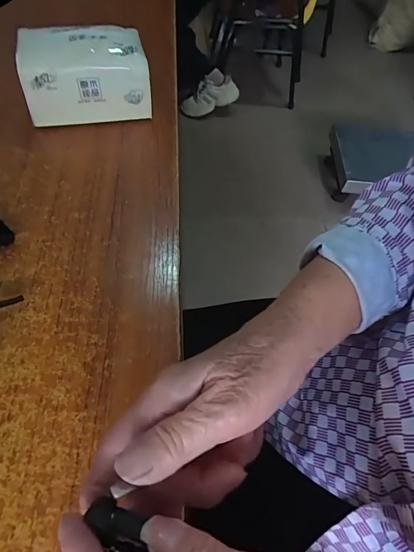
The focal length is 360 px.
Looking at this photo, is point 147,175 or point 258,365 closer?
point 258,365

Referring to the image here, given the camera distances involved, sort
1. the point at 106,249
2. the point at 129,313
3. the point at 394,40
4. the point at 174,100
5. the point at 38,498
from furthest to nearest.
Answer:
1. the point at 394,40
2. the point at 174,100
3. the point at 106,249
4. the point at 129,313
5. the point at 38,498

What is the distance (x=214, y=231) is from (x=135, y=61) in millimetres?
807

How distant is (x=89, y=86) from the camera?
1.264ft

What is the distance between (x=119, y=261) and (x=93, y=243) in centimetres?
3.1

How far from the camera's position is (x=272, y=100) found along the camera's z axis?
58.87 inches

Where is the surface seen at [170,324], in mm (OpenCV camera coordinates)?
(-29, 39, 289)

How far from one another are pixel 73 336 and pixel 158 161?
0.725 feet

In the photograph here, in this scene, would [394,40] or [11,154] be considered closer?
[11,154]

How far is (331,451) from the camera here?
11.46 inches

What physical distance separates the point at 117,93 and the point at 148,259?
0.206 meters

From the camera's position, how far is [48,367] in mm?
261

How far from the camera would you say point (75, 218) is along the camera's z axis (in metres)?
0.341

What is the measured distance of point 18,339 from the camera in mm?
272

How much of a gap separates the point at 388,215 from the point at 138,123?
30.6cm

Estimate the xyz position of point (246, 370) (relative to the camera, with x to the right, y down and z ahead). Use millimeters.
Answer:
(20, 48, 182)

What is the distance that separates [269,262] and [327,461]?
1.016m

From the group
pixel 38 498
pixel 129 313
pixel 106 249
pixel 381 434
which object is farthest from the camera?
pixel 106 249

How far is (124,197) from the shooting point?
0.364 metres

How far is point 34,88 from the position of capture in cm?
37.2

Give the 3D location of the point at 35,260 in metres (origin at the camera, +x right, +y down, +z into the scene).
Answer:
(-0.149, -0.014, 0.312)

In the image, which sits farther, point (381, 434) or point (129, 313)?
point (129, 313)

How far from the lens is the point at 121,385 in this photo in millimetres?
258
